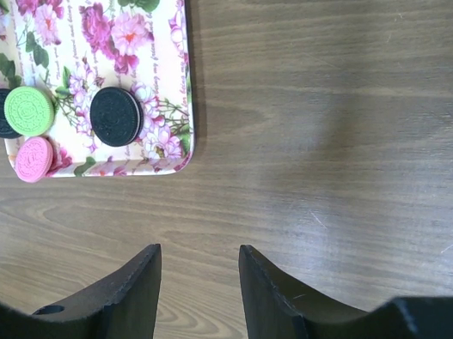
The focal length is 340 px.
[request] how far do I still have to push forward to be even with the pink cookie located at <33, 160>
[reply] 145 mm
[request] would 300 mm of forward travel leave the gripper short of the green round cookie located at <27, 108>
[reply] No
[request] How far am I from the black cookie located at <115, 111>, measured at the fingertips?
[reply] 153 mm
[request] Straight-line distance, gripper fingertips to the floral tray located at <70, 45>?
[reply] 225 mm
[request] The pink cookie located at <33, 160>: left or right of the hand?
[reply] Left
